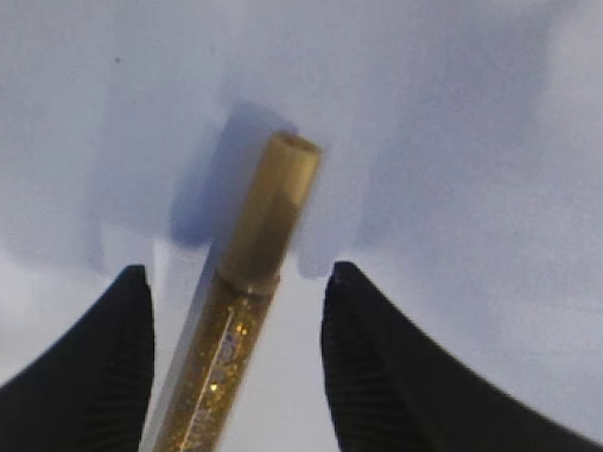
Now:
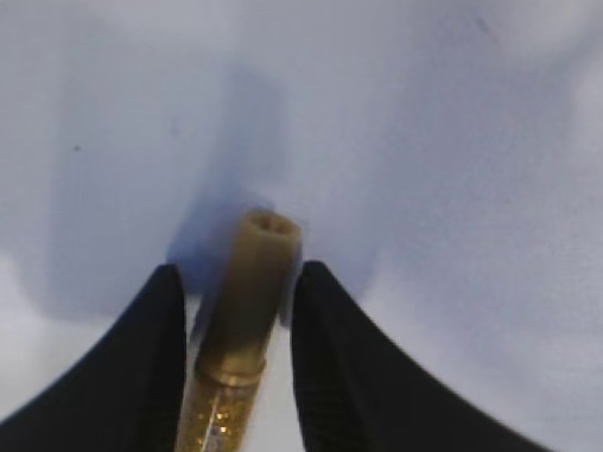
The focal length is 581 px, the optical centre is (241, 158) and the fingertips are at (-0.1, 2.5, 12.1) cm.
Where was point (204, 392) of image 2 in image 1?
[223, 297]
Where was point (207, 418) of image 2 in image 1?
[223, 324]
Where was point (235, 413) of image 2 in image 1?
[250, 324]
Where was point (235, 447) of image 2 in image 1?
[246, 356]
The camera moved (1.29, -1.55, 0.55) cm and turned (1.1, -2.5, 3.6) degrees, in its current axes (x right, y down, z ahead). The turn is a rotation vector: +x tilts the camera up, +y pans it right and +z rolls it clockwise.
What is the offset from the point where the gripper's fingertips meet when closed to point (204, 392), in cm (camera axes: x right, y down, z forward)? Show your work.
Same point in image 1: (223, 297)
Lens distortion: small
Without the rotation = (223, 297) rotated by (-1.1, 2.5, -3.6) degrees = (257, 309)
Disparity in y = 309 - 392 = -83 px
Pixels from centre = 309 - 158 = 151 px
Depth = (focal length * move down - pixels from centre * move ahead) / disparity = (581 * (-1.55) - 151 * 0.55) / (-83) = (-900.55 - 83.05) / (-83) = -983.6 / (-83) = 11.9 cm
Right of the camera = (x - centre x) * depth / focal length = (204 - 241) * 11.9 / 581 = -0.8 cm
Down from the camera = (y - centre y) * depth / focal length = (392 - 158) * 11.9 / 581 = 4.8 cm
From the fingertips = (right, down, depth) - fingertips = (-0.8, 4.8, 11.9) - (-0.1, 2.5, 12.1) = (-0.7, 2.3, -0.2) cm
Between the fingers? no
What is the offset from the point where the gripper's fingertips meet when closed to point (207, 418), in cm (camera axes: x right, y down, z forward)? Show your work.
Same point in image 1: (223, 324)
Lens distortion: small
Without the rotation = (223, 324) rotated by (-1.1, 2.5, -3.6) degrees = (259, 336)
Disparity in y = 336 - 418 = -82 px
Pixels from centre = 336 - 158 = 178 px
Depth = (focal length * move down - pixels from centre * move ahead) / disparity = (581 * (-1.55) - 178 * 0.55) / (-82) = (-900.55 - 97.9) / (-82) = -998.45 / (-82) = 12.2 cm
Right of the camera = (x - centre x) * depth / focal length = (207 - 241) * 12.2 / 581 = -0.7 cm
Down from the camera = (y - centre y) * depth / focal length = (418 - 158) * 12.2 / 581 = 5.5 cm
From the fingertips = (right, down, depth) - fingertips = (-0.7, 5.5, 12.2) - (-0.1, 2.5, 12.1) = (-0.6, 3.0, 0.1) cm
Between the fingers? no
